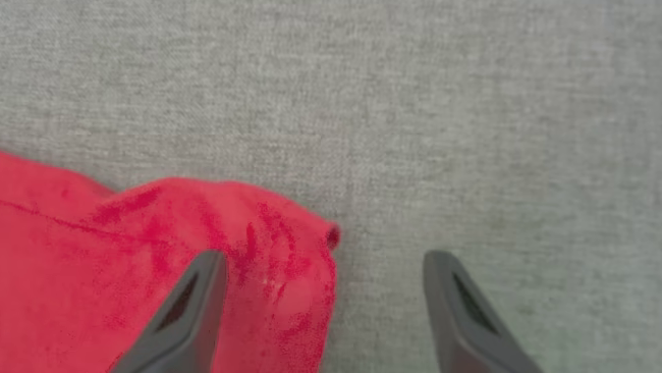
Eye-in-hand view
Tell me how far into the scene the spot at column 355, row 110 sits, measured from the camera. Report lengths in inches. The range from the camera to the spot at column 355, row 110 is 5.3 inches.
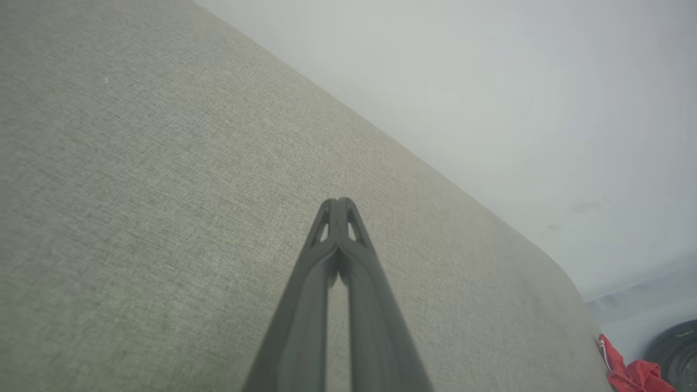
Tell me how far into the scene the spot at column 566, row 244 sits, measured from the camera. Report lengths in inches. The range from the camera to the spot at column 566, row 244 is 31.6 inches.
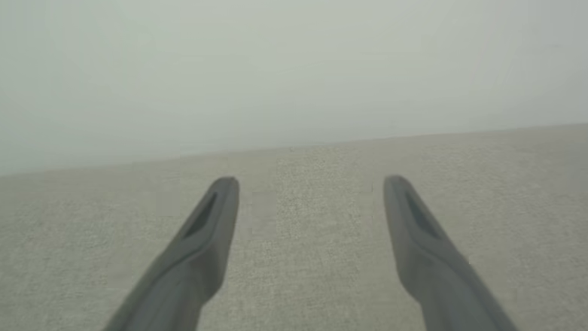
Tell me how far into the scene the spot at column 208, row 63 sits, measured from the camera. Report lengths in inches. The range from the camera to the spot at column 208, row 63 is 20.1 inches.
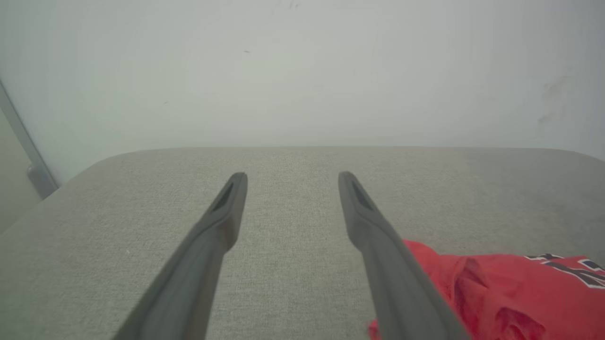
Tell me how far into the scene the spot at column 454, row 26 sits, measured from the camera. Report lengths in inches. The range from the camera to the spot at column 454, row 26 is 20.5 inches.
